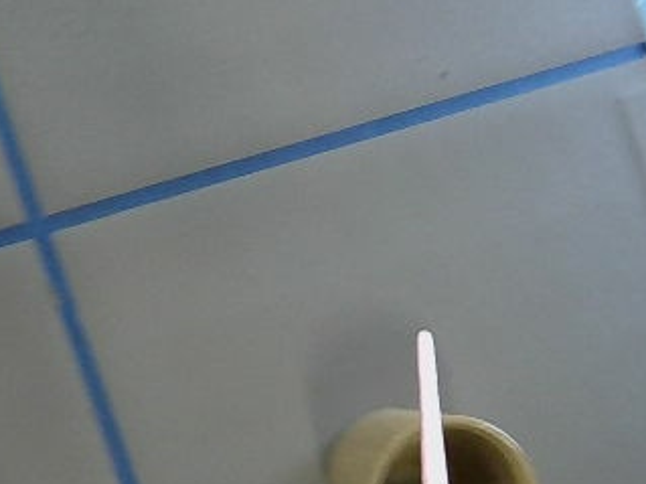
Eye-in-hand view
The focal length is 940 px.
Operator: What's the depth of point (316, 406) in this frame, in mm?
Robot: Depth: 550 mm.
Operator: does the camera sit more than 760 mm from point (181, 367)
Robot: No
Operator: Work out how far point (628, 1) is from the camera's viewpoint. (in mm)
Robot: I'd say 623 mm.
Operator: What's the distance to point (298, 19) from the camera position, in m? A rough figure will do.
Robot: Approximately 0.59 m.
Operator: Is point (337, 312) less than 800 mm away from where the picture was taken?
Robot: Yes
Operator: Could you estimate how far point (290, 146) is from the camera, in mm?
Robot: Approximately 574 mm.
